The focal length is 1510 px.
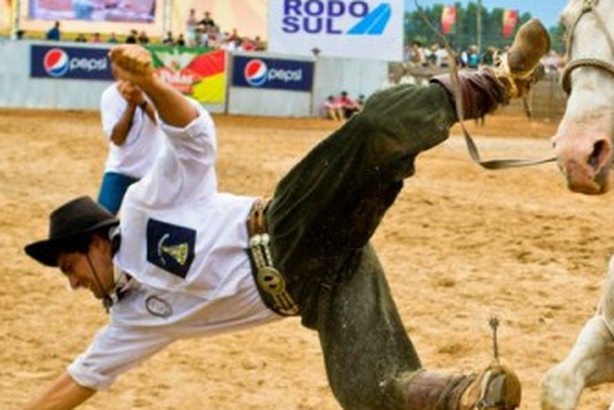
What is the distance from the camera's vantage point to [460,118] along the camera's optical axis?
540cm

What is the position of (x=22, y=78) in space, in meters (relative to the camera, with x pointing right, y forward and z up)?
(-7.29, 39.98, 3.27)

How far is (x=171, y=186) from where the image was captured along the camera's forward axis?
5703mm

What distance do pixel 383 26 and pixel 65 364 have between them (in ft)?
107

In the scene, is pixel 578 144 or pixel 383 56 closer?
pixel 578 144

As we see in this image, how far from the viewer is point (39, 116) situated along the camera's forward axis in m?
35.8

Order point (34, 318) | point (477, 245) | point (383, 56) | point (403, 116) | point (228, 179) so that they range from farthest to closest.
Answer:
1. point (383, 56)
2. point (228, 179)
3. point (477, 245)
4. point (34, 318)
5. point (403, 116)

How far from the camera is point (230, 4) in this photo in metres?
57.5

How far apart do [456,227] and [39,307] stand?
564cm

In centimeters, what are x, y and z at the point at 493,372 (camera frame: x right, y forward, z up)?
(67, 536, -60)

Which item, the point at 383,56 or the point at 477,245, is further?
the point at 383,56

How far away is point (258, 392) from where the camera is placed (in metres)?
9.63

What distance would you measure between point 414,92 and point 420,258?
882 centimetres

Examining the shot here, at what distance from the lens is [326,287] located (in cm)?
581

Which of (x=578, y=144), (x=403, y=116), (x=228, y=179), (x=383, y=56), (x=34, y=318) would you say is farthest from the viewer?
(x=383, y=56)

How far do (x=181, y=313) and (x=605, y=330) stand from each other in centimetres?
168

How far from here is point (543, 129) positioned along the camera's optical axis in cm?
3665

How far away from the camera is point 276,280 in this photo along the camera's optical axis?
5685 millimetres

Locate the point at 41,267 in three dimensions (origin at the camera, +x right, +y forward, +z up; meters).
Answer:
(-2.36, 13.80, -0.56)

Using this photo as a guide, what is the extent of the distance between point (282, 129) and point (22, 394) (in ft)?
80.5

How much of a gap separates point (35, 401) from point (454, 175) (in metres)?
17.1

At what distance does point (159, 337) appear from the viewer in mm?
5979

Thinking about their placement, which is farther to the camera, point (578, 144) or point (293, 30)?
point (293, 30)
